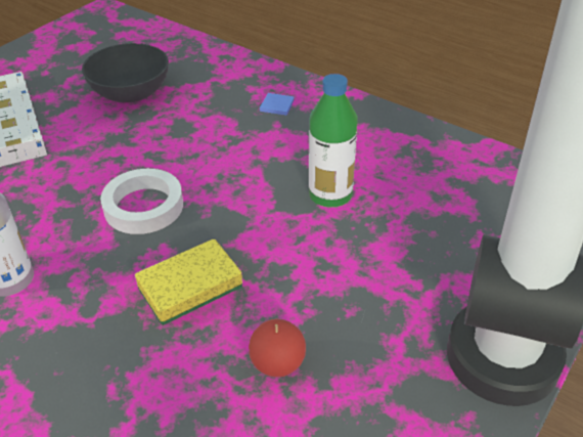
The sponge near (188, 281) has a depth from the camera of 80.4 cm.
The bowl near (126, 72) has a depth from the camera of 117.4 cm.
The tile near (276, 103) lies at roughly 111.0 cm from the camera.
Between the point at (461, 25) and the point at (12, 427), the one lying at greater depth is the point at (461, 25).
Going straight from the bowl near (126, 72) to the sponge near (188, 281) covers 52.0 cm.
The point at (578, 200) is at a depth of 57.3 cm.
Of the pair the point at (253, 14) and the point at (553, 249), the one farther out is the point at (253, 14).
